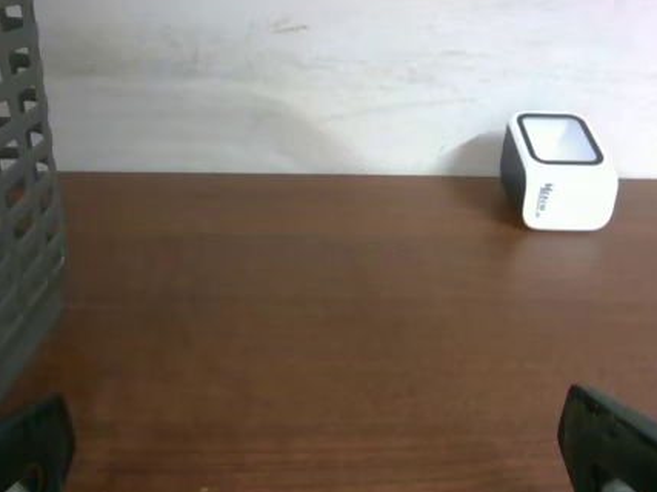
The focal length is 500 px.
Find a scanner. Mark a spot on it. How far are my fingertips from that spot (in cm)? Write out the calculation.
Where the fingertips would meet: at (314, 415), depth ≈ 9.5 cm
Scanner: at (559, 169), depth ≈ 48.3 cm
Forward = object depth − fingertip depth = 48.3 − 9.5 = 38.8 cm
Right of the fingertips ≈ 23.4 cm
Down from the fingertips ≈ -10.1 cm
Straight-line distance = √(forward² + right² + down²) = √(38.8² + 23.4² + (-10.1)²) = 46.4 cm
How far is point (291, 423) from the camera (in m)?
0.301
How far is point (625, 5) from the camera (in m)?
0.529
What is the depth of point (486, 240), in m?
0.492
